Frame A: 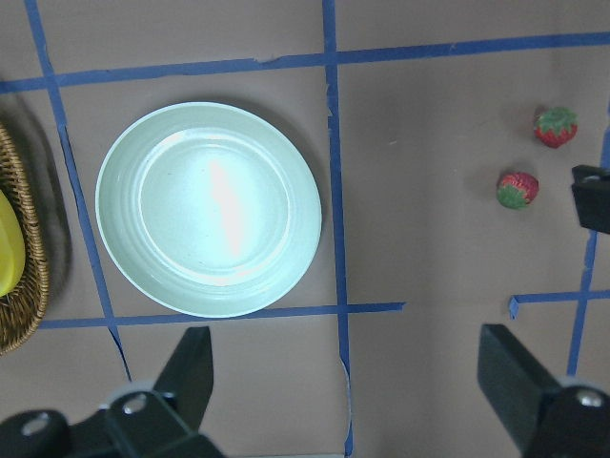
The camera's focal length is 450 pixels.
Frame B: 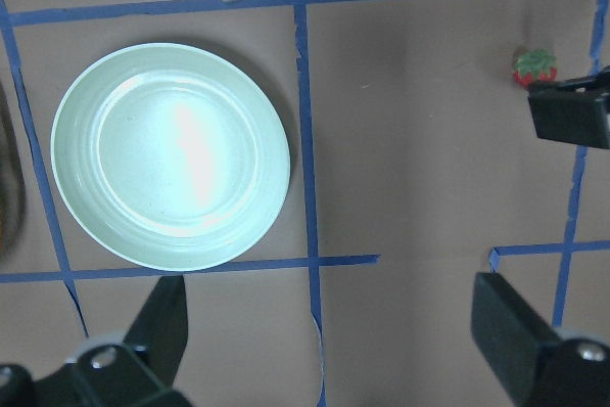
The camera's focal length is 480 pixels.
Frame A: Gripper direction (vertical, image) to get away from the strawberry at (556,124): down.
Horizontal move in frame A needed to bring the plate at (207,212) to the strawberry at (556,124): right.
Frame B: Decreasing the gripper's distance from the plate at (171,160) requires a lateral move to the left.
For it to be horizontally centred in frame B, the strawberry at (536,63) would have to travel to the left.
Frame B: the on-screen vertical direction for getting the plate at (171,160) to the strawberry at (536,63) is up
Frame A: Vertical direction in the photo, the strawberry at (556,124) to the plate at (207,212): down.
